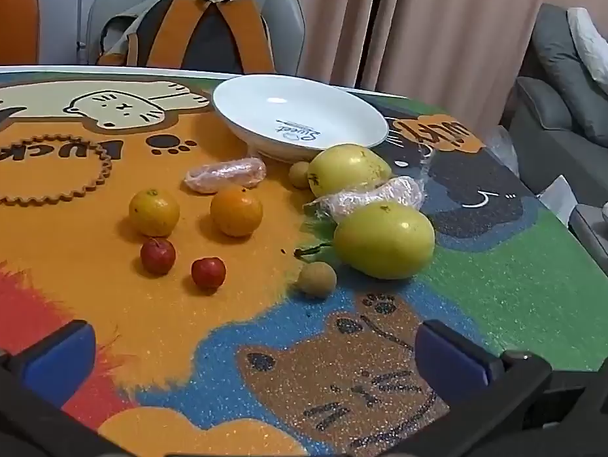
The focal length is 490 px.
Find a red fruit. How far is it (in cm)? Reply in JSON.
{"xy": [158, 251], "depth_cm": 34.2}
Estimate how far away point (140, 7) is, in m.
0.957
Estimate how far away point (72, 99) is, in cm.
57.3
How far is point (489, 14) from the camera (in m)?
1.814
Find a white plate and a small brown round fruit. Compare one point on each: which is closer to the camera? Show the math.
White plate: pixel (289, 118), depth: about 59.6 cm
Small brown round fruit: pixel (318, 278), depth: about 34.7 cm
Depths: 34.7 < 59.6
Answer: small brown round fruit
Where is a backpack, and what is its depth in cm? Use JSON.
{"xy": [216, 33], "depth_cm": 93.1}
